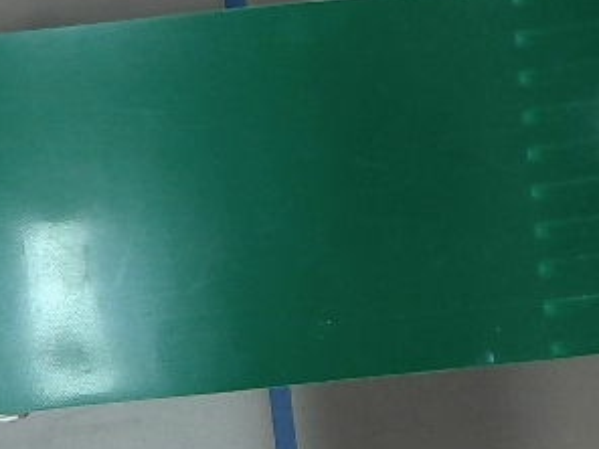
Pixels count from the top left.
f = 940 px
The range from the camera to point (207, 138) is 365 mm.
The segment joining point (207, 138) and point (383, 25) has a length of 82 mm.
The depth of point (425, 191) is 368 mm.
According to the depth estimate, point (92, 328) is 370 mm from the camera.
